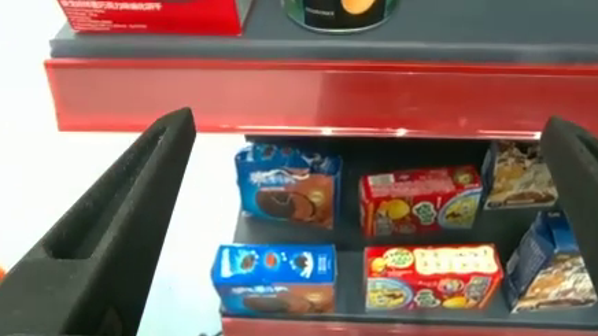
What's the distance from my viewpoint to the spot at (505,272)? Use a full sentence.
In camera coordinates, the spot at (505,272) has a depth of 51.5 centimeters.

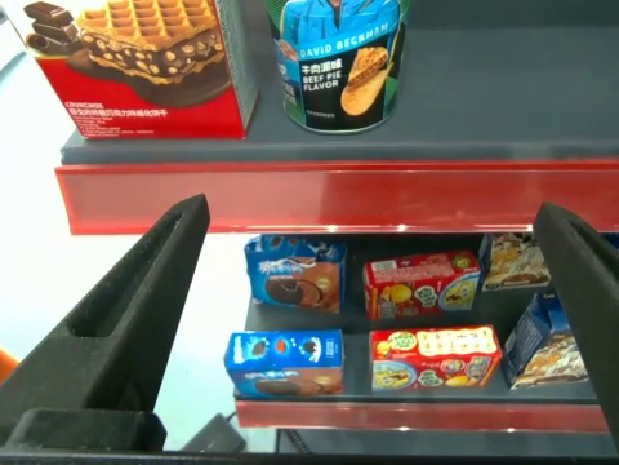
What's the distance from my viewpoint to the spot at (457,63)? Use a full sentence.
In camera coordinates, the spot at (457,63) has a depth of 26.5 centimeters.

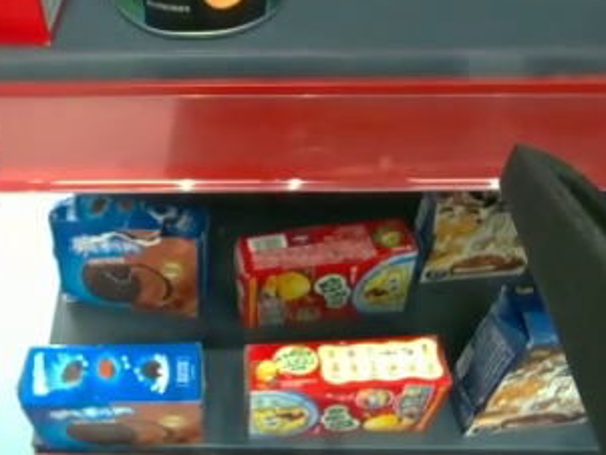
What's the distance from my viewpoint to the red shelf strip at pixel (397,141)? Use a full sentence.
In camera coordinates, the red shelf strip at pixel (397,141) has a depth of 23.1 centimeters.

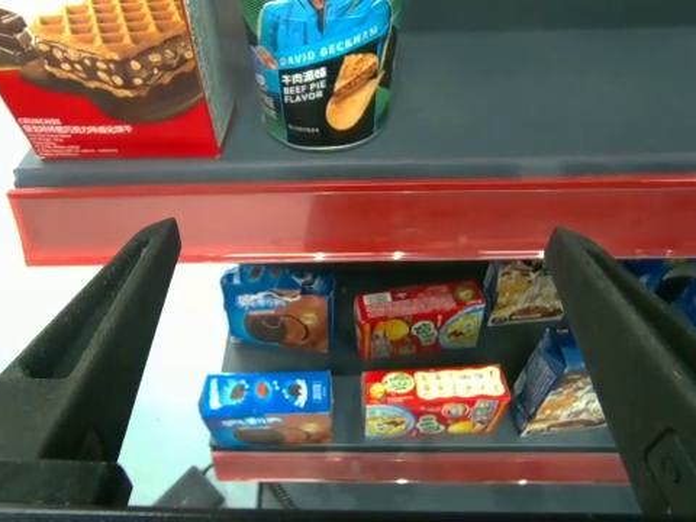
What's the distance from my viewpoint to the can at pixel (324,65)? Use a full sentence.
In camera coordinates, the can at pixel (324,65) has a depth of 19.7 centimeters.

